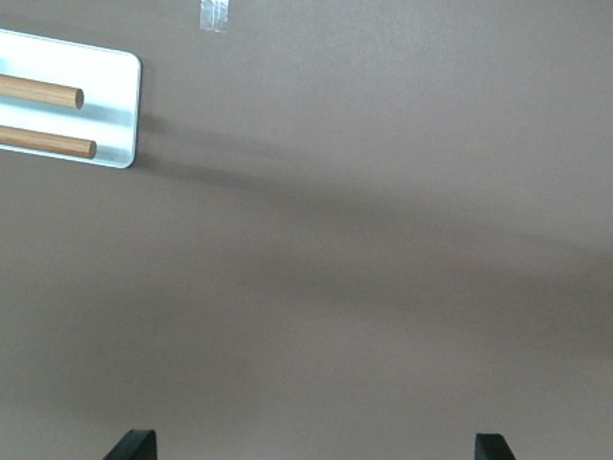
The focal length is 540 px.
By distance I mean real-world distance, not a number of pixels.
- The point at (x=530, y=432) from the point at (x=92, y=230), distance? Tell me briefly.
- Estimated: 52.5 cm.
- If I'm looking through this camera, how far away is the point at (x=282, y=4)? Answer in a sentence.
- The camera is 49.2 cm from the point at (x=282, y=4).
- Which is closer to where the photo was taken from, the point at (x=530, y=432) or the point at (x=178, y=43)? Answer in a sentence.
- That's the point at (x=178, y=43).
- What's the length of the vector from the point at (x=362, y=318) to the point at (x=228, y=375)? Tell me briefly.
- Around 15.7 cm.
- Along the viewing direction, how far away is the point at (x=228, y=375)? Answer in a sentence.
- The camera is 58.5 cm from the point at (x=228, y=375).
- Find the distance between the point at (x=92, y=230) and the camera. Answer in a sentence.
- It's roughly 54.9 cm from the lens.
